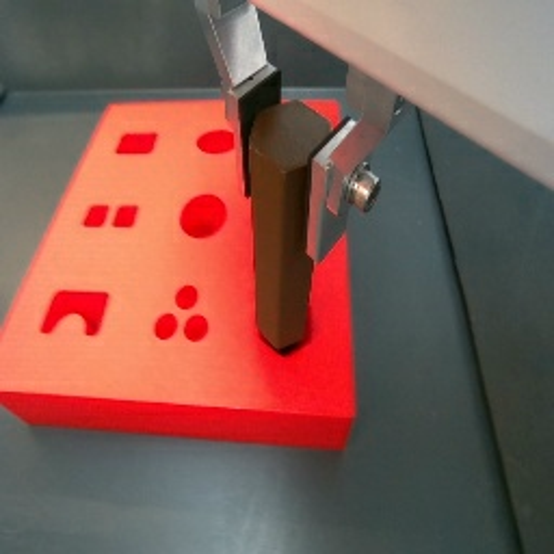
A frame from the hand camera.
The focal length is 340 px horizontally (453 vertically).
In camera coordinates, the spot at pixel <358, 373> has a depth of 9.8 inches.
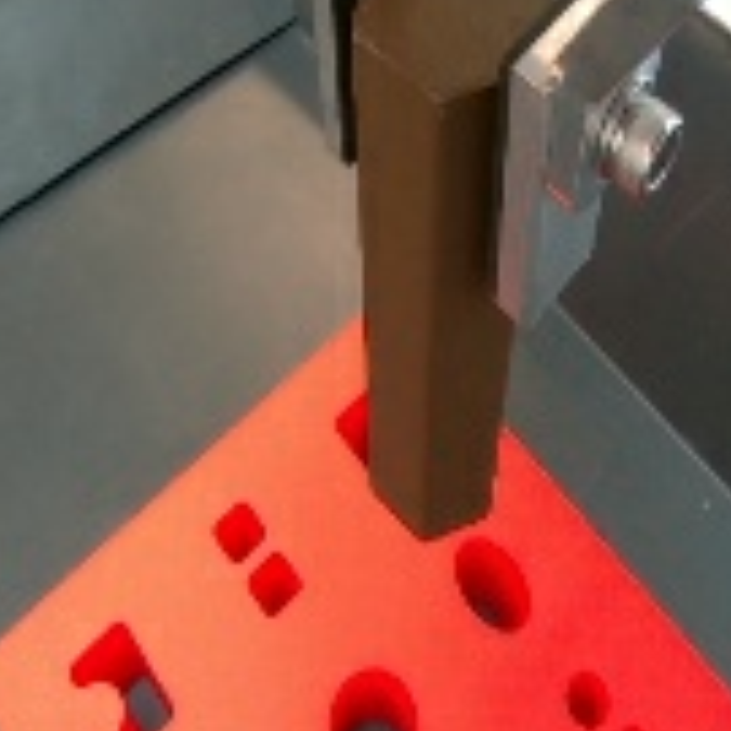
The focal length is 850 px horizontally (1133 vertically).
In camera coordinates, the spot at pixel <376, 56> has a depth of 4.9 inches.
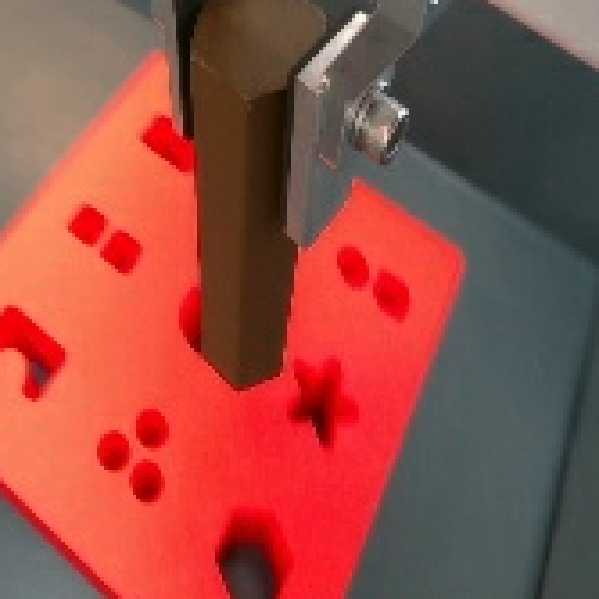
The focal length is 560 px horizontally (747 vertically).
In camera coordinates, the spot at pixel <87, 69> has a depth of 16.8 inches.
